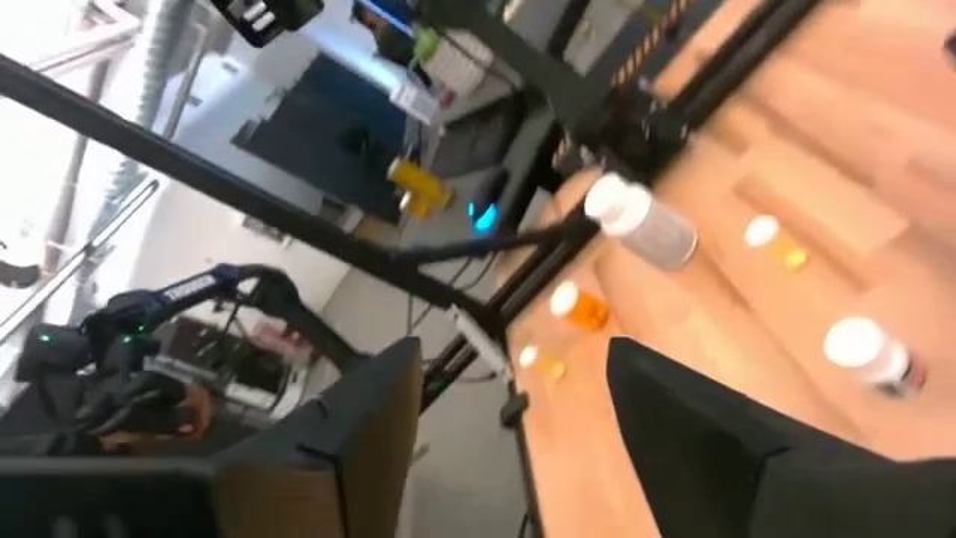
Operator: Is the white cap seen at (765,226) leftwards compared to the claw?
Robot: no
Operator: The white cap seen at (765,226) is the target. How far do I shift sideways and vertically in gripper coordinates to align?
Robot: 24.6 cm right and 5.4 cm down
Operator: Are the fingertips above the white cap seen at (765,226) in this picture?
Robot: no
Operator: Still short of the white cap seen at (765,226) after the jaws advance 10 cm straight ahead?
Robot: yes
